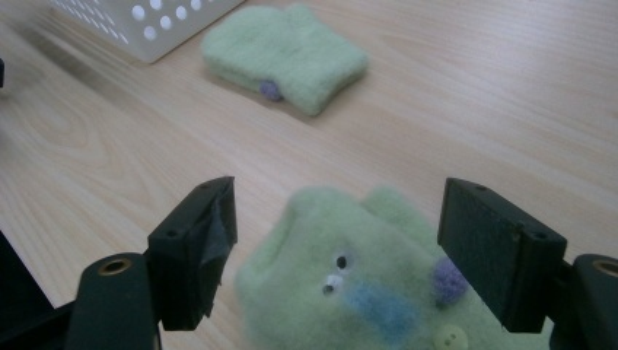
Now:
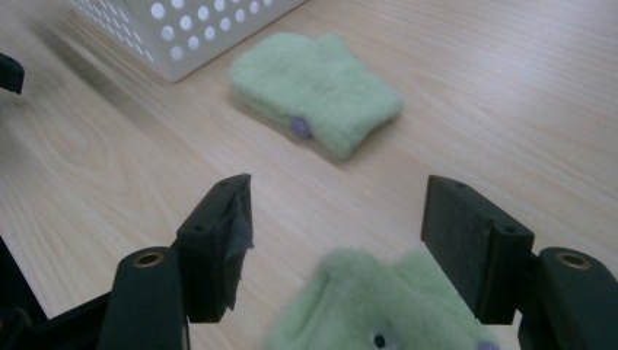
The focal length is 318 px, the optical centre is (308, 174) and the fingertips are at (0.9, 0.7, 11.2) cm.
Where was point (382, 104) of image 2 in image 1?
[347, 60]
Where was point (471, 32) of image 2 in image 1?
out of view
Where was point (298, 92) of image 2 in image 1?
[266, 57]
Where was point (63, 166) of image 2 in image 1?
[46, 147]
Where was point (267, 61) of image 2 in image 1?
[236, 32]
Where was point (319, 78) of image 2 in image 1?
[285, 42]
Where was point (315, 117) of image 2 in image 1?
[283, 77]
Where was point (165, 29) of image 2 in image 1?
[135, 9]
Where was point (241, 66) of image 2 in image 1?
[211, 39]
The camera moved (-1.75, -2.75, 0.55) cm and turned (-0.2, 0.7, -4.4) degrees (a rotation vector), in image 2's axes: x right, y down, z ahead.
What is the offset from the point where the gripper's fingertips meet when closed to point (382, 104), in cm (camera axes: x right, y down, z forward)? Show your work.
Same point in image 1: (347, 60)
Lens distortion: small
Without the rotation = (347, 60) rotated by (0.2, -0.7, 4.4) degrees = (352, 62)
Parallax in y = 62 - 104 = -42 px
Pixels from centre = 62 - 174 = -112 px
Depth = (focal length * move down - pixels from centre * move ahead) / parallax = (318 * (-2.75) - (-112) * 0.55) / (-42) = (-874.5 - (-61.6)) / (-42) = -812.9 / (-42) = 19.4 cm
Right of the camera = (x - centre x) * depth / focal length = (382 - 308) * 19.4 / 318 = 4.5 cm
Down from the camera = (y - centre y) * depth / focal length = (104 - 174) * 19.4 / 318 = -4.3 cm
From the fingertips = (right, down, depth) - fingertips = (4.5, -4.3, 19.4) - (0.9, 0.7, 11.2) = (3.6, -5.0, 8.2) cm
Between the fingers? no
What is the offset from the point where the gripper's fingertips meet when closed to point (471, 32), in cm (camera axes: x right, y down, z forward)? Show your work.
Same point in image 1: out of view, so can't triangulate
Estimated depth ≈ 25.1 cm
Right of the camera ≈ 13.0 cm
Down from the camera ≈ -11.3 cm
From the fingertips = (right, down, depth) - fingertips = (13.0, -11.3, 25.1) - (0.9, 0.7, 11.2) = (12.1, -12.0, 13.9) cm
Between the fingers? no
